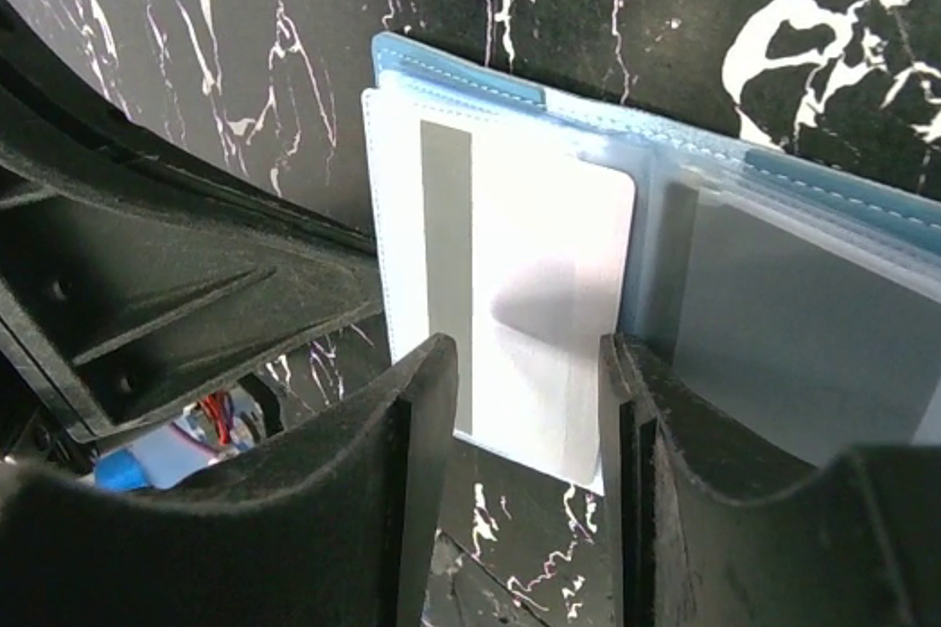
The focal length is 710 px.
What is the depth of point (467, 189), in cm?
15.2
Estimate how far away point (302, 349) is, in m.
0.289
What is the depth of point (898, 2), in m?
0.095
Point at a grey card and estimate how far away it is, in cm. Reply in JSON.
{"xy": [821, 353], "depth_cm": 11.7}
